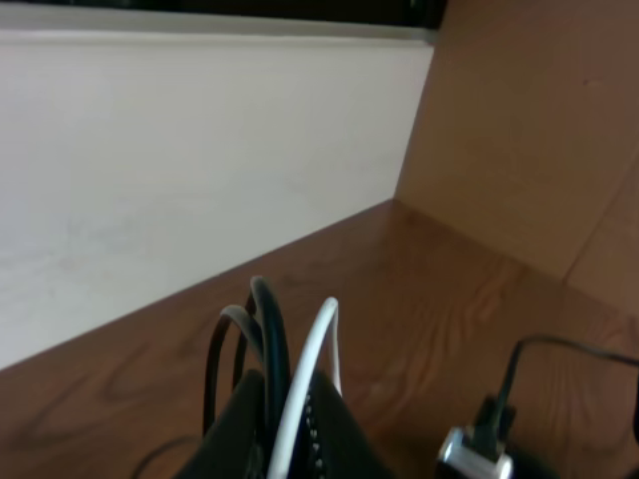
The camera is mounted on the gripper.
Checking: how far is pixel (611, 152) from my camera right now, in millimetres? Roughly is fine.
785
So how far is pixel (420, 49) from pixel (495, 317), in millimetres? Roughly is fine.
533
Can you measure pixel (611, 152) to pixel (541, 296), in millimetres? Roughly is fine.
280
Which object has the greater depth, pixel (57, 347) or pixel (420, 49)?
pixel (420, 49)
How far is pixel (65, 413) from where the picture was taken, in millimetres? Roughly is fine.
447
